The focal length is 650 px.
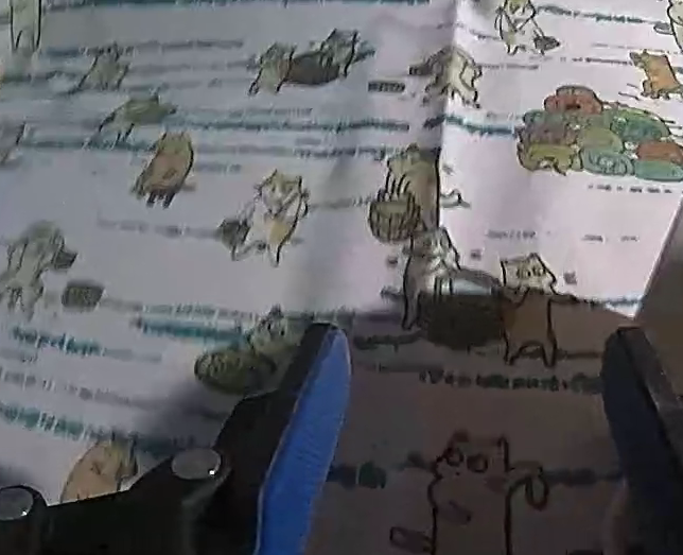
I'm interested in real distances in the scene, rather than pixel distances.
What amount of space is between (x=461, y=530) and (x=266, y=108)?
204mm

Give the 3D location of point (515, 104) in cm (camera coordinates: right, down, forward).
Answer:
(7.6, -7.5, 27.0)

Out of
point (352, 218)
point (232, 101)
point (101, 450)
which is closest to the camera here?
point (101, 450)

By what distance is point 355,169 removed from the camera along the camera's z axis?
25.2 cm

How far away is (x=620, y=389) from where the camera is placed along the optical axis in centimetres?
10.6

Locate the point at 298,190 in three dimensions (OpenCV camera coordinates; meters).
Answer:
(-0.017, -0.033, 0.250)

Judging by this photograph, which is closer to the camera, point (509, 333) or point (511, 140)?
point (509, 333)

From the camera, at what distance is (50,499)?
17.6 centimetres

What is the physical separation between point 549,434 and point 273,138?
168 mm

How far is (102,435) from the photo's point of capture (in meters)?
0.19

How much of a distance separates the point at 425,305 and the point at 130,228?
0.389 ft

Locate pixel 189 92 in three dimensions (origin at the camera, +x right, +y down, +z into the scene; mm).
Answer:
(-77, -87, 307)

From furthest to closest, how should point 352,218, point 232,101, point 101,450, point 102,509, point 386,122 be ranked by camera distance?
point 232,101 > point 386,122 > point 352,218 > point 101,450 > point 102,509

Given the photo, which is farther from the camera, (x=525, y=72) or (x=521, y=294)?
(x=525, y=72)

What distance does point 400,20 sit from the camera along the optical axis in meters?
0.32

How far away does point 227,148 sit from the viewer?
27.1 centimetres

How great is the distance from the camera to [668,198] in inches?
8.85

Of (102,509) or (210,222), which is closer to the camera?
(102,509)

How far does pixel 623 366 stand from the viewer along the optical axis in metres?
0.11

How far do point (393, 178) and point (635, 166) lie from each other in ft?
0.32

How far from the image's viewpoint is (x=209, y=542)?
0.08 m

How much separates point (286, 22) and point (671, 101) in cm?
20.2

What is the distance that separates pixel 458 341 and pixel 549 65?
163 mm
